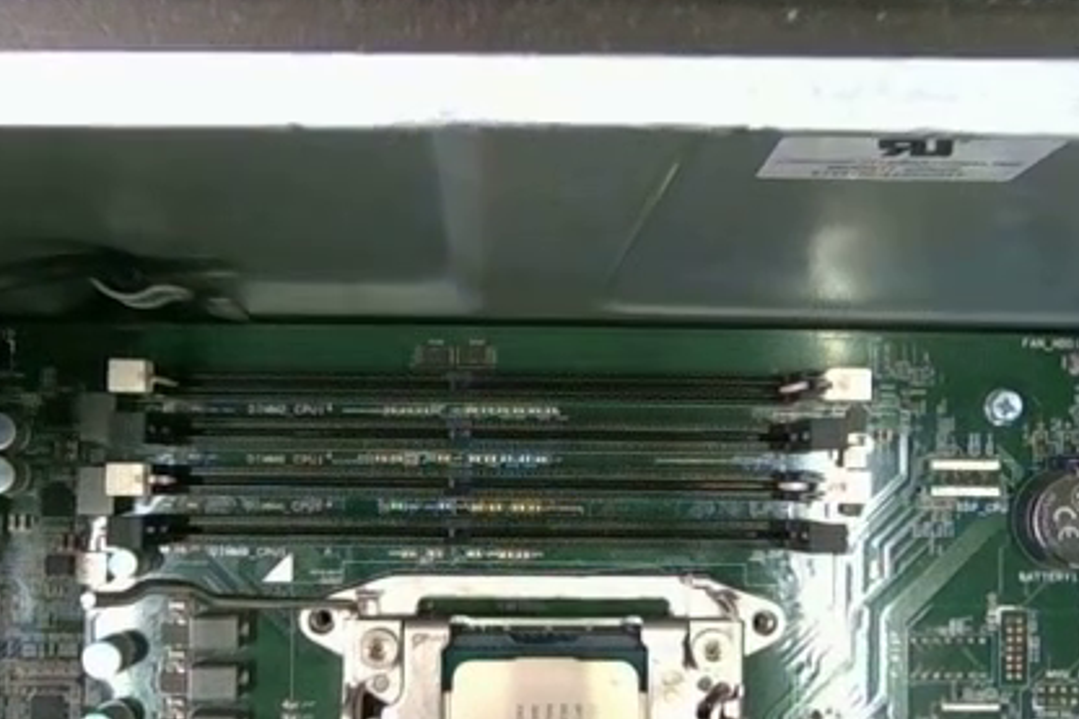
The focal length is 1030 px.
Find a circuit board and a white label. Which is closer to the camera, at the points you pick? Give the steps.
Circuit board: at (955, 676), depth ≈ 22.0 cm
White label: at (805, 157), depth ≈ 11.6 cm
Depths: 11.6 < 22.0
Closer: white label
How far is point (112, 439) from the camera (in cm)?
19.9
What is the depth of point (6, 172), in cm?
13.1
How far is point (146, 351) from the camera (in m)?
0.219
